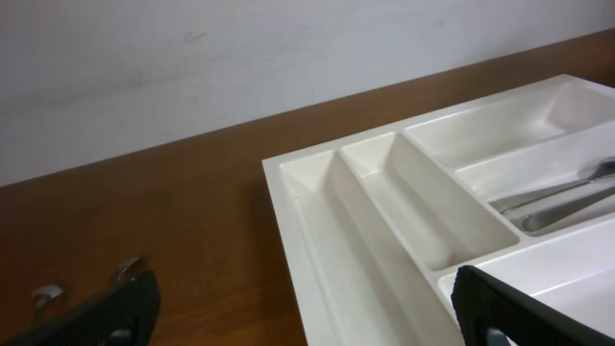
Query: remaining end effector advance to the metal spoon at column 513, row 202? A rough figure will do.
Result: 20 centimeters
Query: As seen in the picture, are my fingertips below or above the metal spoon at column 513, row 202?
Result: below
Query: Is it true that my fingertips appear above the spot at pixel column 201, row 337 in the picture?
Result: yes
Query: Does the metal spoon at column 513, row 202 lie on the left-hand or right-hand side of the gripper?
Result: right
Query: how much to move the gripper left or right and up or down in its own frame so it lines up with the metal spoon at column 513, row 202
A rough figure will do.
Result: right 21 centimeters, then down 9 centimeters
